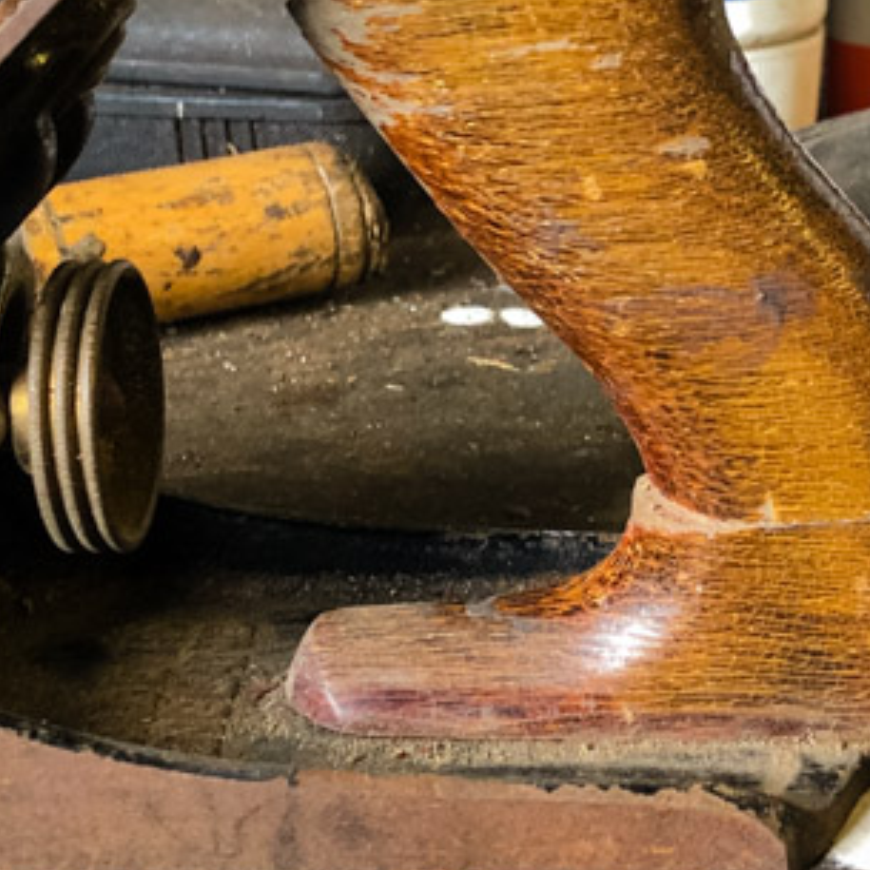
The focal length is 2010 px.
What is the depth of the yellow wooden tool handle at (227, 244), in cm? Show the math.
Edge pixels: (33, 267), (382, 208)
True size ~ 6.7 cm
Apparent size = sqrt((382 - 33)**2 + (267 - 208)**2) = 354 px
Distance from the camera = focal length * true size / apparent size = 2010 * 6.7 / 354 = 38.0 cm
